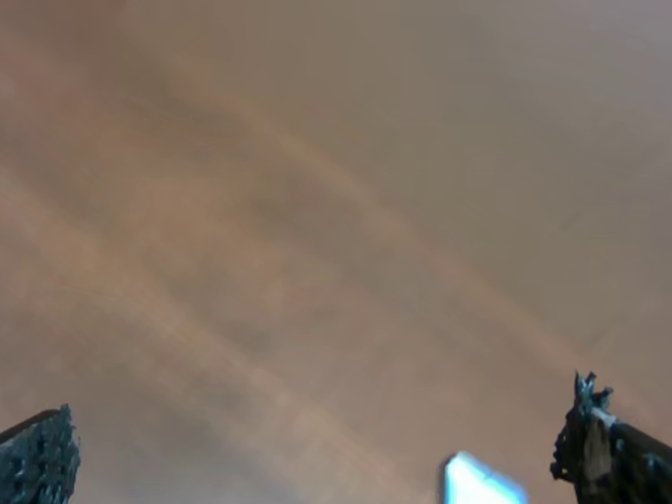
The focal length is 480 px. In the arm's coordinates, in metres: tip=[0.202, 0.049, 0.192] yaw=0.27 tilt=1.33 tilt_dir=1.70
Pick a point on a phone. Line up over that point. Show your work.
Phone: at (485, 498)
Going straight down, the gripper lands: below the image
Gap right in the image ≈ 0.275 m
Gap up in the image ≈ 0.114 m
Image right, in the arm's axes = (cos(yaw), sin(yaw)) = (cos(0.27), sin(0.27)) = (0.964, 0.267)
Image up, in the arm's axes = (-sin(yaw), cos(yaw)) = (-0.267, 0.964)
Move = gap right × image right + gap up × image up = 0.275 × (0.964, 0.267) + 0.114 × (-0.267, 0.964) = (0.235, 0.183) m
New position = tip + move = (0.202, 0.049) + (0.235, 0.183) = (0.437, 0.232) m
Length of the move = √(0.235² + 0.183²) = 0.298 m
Lined up before moving (within 0.02 m)? 0.298 ≥ 0.02, so no
